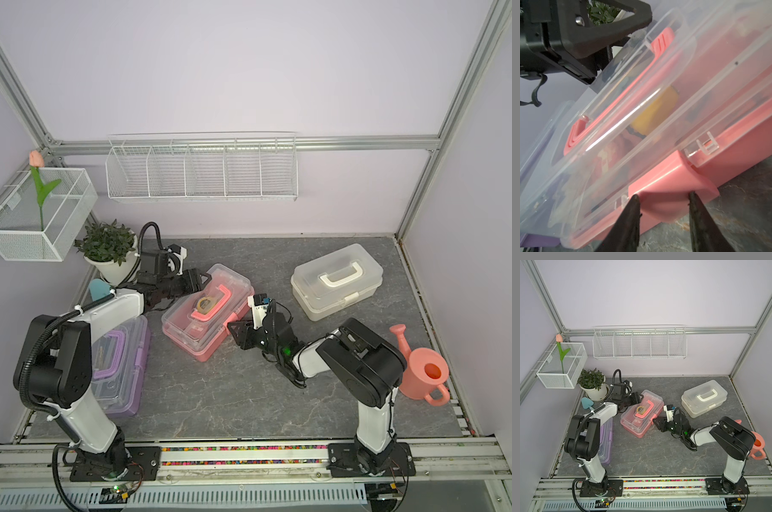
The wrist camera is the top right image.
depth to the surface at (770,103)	0.068 m
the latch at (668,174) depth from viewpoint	0.086 m
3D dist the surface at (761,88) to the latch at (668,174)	0.067 m
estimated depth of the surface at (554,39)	0.114 m
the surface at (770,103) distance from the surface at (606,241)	0.101 m
